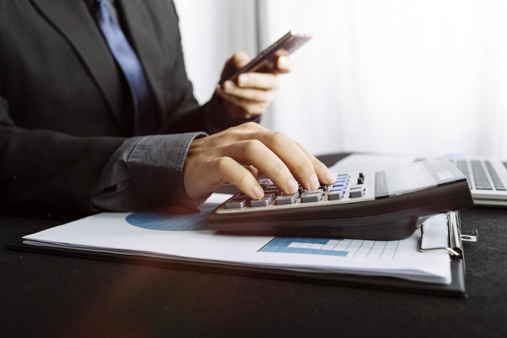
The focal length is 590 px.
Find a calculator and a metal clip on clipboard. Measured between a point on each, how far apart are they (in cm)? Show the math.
Calculator: at (351, 204), depth ≈ 40.0 cm
Metal clip on clipboard: at (451, 237), depth ≈ 38.2 cm
Gap in the image plane ≈ 6.5 cm
Depth gap = 40.0 − 38.2 = 1.8 cm
Straight-line distance = √(gap in the image plane² + depth gap²) = √(6.5² + 1.8²) = 6.7 cm
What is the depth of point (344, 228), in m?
0.40
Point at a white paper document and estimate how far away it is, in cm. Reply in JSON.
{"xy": [245, 248], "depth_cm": 39.6}
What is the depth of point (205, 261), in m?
0.38
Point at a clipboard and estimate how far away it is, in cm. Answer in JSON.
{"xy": [304, 276], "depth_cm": 35.3}
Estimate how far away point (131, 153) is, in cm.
53.0
